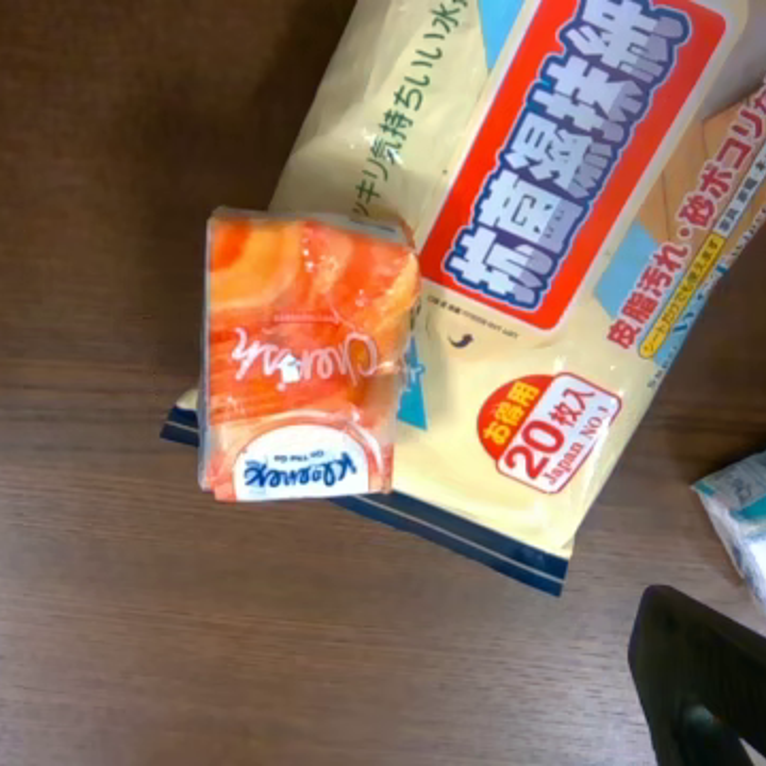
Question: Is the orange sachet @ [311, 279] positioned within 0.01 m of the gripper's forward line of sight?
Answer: no

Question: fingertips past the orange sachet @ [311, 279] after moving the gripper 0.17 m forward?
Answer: yes

